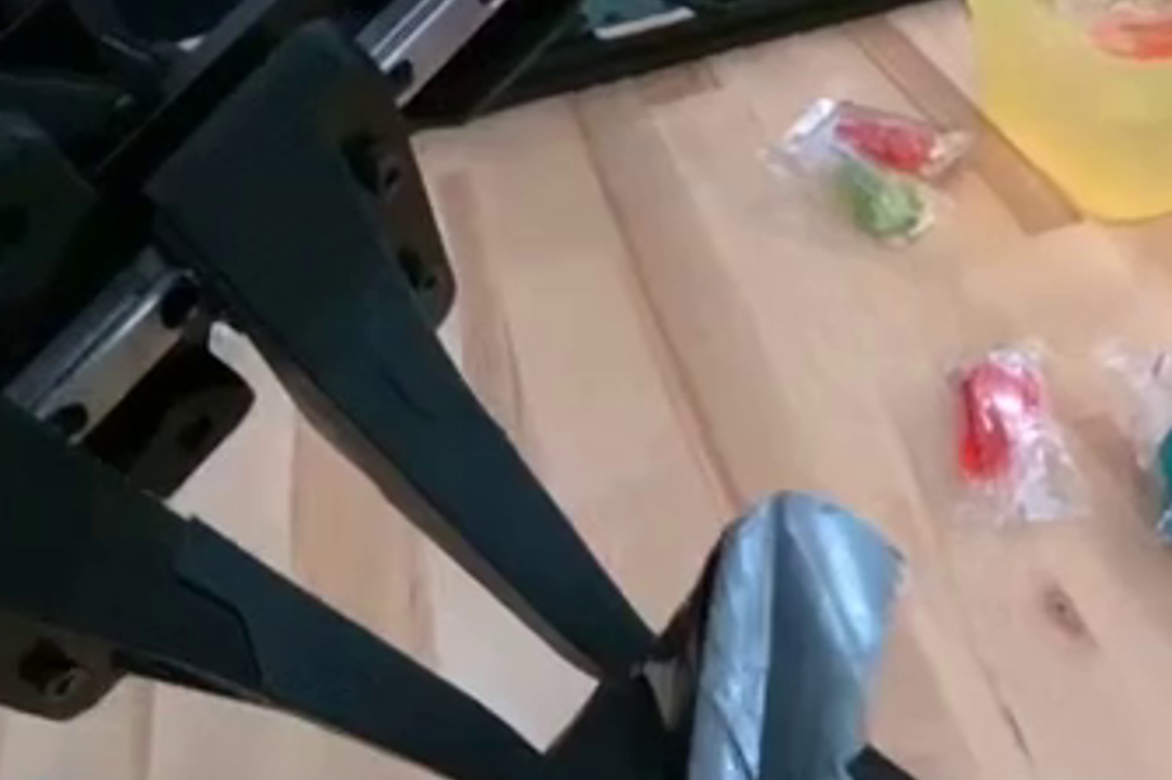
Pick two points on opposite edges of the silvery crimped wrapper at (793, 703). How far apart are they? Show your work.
Actual size: about 1.2 cm
Endpoints: (692, 689), (865, 714)
Size in the image = sqrt((865 - 692)^2 + (714 - 689)^2) = 175 px
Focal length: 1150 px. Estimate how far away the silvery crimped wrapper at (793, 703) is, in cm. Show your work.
Depth = focal length * actual size / size in the image = 1150 * 1.2 / 175 = 7.9 cm
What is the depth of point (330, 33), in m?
0.119
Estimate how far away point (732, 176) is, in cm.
48.4
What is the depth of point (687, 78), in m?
0.548
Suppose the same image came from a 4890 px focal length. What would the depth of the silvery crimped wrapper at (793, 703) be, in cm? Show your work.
Depth = focal length * actual size / size in the image = 4890 * 1.2 / 175 = 33.5 cm
